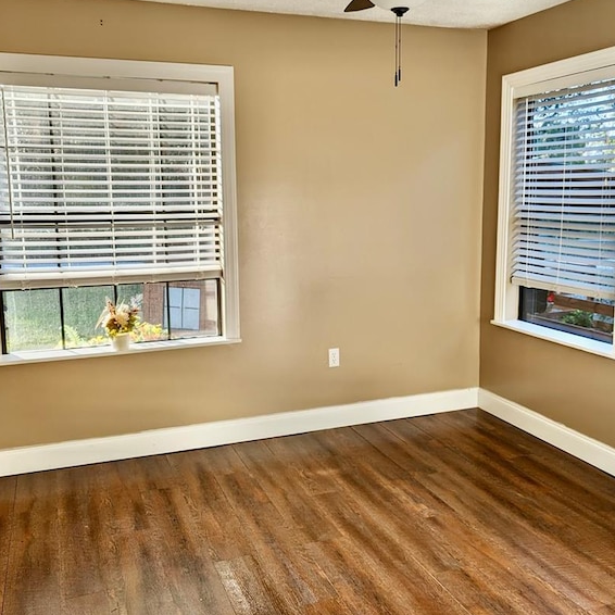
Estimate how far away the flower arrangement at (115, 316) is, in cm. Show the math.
Edges: (97, 320), (139, 320)
Real size: about 22.8 cm
Apparent size = 139 - 97 = 42 px
Focal length: about 640 px
Depth = focal length * real size / apparent size = 640 * 22.8 / 42 = 347.4 cm
